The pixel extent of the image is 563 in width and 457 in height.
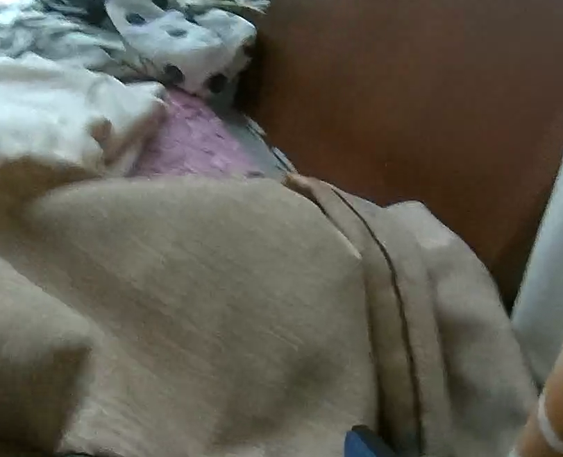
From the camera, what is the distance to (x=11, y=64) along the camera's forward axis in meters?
0.347

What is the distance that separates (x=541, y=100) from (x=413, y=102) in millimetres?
87

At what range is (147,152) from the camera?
34.9cm

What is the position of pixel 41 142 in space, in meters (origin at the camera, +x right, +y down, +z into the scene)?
(-0.135, -0.053, 0.269)

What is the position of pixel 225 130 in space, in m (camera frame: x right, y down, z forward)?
(-0.045, -0.083, 0.423)

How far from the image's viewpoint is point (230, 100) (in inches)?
18.69

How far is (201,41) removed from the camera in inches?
17.17

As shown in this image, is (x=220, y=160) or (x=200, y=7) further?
(x=200, y=7)

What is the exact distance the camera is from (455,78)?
0.272 metres

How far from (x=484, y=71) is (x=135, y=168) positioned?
0.220 metres

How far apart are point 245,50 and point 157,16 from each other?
111 mm

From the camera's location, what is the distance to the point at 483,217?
25.9 centimetres

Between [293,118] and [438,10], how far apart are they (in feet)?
0.509

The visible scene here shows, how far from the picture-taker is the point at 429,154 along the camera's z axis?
0.289 metres

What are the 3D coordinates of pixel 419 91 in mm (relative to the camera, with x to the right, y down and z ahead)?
(82, -84, 294)

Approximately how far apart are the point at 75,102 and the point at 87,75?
0.046m

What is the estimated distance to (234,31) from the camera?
43.1 cm

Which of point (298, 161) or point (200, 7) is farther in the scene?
point (200, 7)

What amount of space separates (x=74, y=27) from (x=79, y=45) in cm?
3.7

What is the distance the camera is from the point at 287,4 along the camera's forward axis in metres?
0.404
